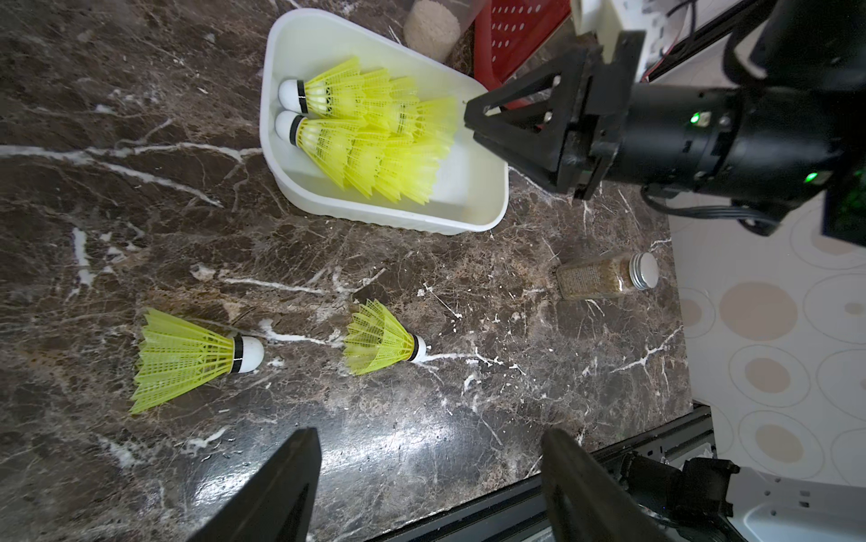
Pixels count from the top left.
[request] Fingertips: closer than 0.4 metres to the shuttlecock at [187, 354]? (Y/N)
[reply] Y.
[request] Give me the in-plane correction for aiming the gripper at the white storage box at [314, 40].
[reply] Left: 0.103 metres, up: 0.138 metres.
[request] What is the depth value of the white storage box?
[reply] 0.272 metres.
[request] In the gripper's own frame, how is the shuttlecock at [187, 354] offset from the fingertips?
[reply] Left: 0.163 metres, down: 0.052 metres, forward: 0.097 metres.
